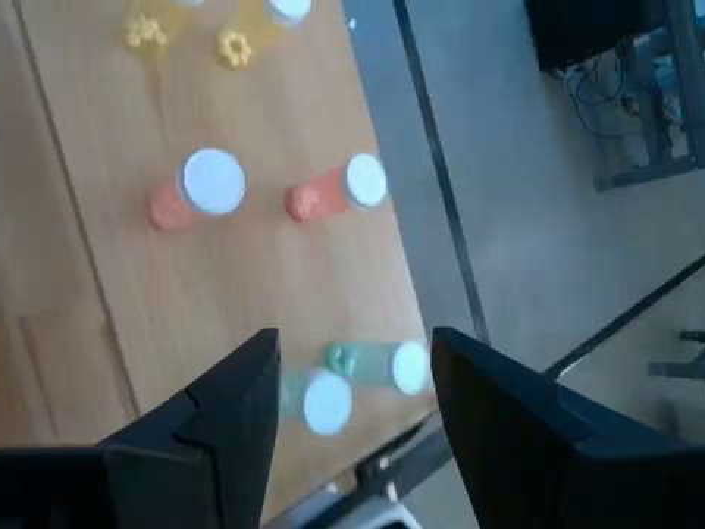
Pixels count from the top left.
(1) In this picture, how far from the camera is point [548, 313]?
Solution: About 230.3 cm
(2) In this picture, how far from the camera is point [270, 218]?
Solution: About 27.8 cm
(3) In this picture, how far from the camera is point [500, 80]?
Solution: About 223.0 cm
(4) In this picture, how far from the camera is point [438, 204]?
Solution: About 187.6 cm
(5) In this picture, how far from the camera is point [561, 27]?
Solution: About 240.4 cm
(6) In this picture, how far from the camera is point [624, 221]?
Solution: About 292.4 cm
